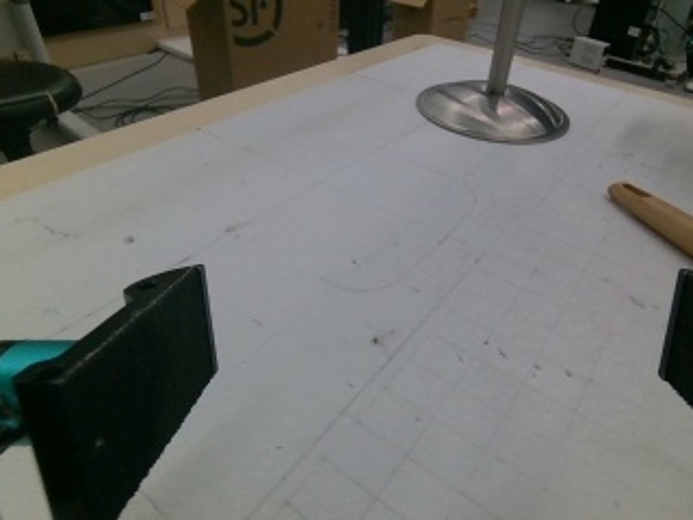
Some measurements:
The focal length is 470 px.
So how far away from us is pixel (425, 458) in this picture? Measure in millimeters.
Approximately 173 millimeters

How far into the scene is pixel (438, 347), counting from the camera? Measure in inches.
Approximately 8.5 inches

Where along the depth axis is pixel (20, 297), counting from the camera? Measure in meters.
Approximately 0.235 meters

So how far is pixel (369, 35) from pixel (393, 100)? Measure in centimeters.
Approximately 106.1 centimeters

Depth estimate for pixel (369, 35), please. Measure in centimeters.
Approximately 138.6 centimeters

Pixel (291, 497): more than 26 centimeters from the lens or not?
Nope

